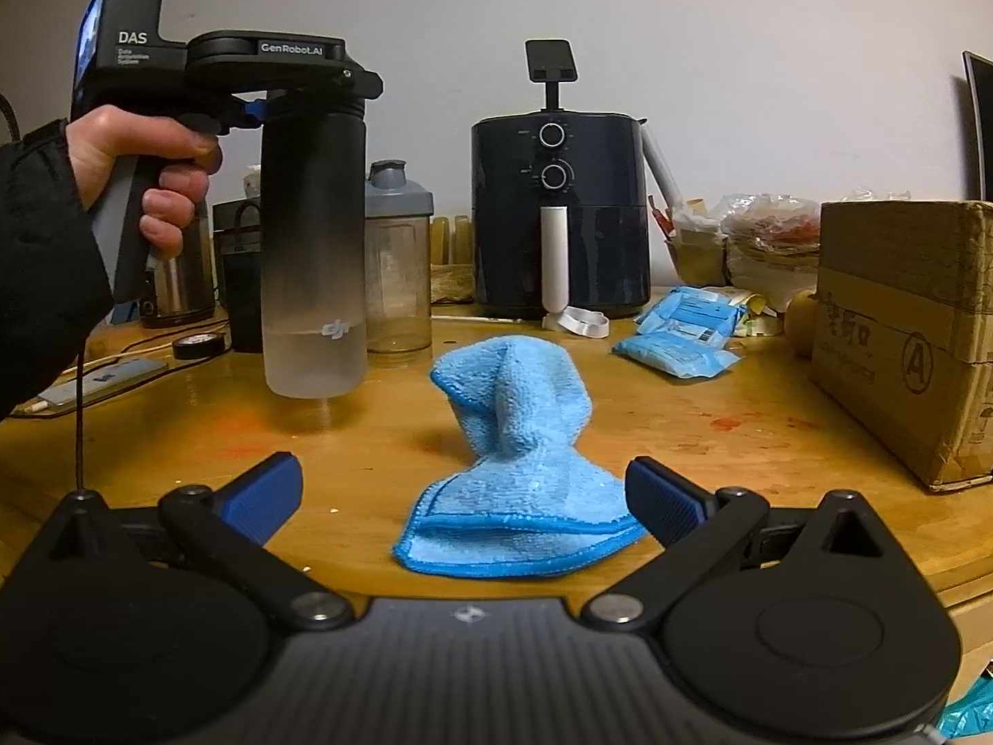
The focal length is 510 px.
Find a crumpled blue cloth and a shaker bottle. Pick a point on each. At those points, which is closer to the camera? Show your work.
Crumpled blue cloth: pixel (517, 457), depth ≈ 22.2 cm
Shaker bottle: pixel (399, 272), depth ≈ 50.0 cm
Compare the depths: 22.2 < 50.0
Closer: crumpled blue cloth
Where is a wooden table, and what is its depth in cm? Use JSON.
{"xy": [708, 443], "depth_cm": 30.7}
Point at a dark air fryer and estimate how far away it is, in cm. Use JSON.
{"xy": [561, 217], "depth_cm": 59.9}
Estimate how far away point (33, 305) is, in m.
0.16
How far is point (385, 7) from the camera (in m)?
1.03
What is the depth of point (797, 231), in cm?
46.7
